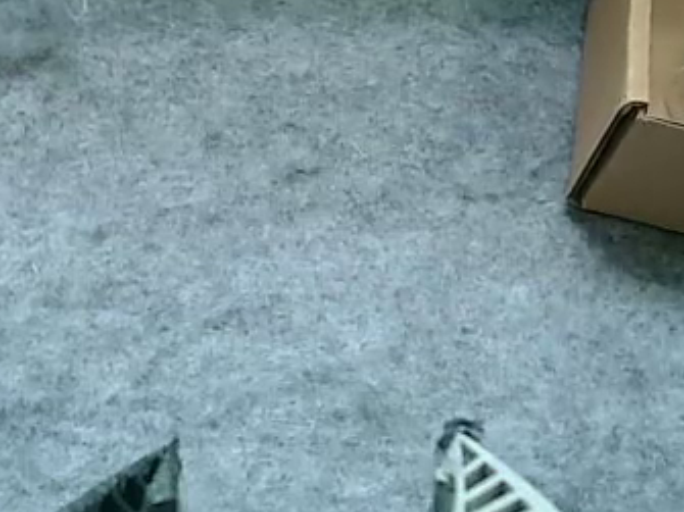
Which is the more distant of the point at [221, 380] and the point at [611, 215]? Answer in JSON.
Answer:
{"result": "point at [611, 215]"}
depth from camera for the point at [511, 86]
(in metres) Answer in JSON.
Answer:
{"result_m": 0.294}
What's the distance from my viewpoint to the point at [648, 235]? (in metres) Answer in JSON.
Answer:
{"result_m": 0.269}
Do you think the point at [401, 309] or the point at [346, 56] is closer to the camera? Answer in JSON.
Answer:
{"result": "point at [401, 309]"}
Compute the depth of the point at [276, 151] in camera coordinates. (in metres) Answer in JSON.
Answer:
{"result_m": 0.269}
